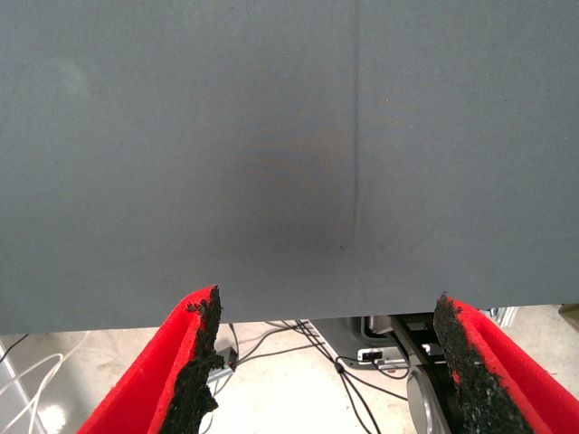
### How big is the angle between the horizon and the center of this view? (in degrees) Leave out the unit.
68

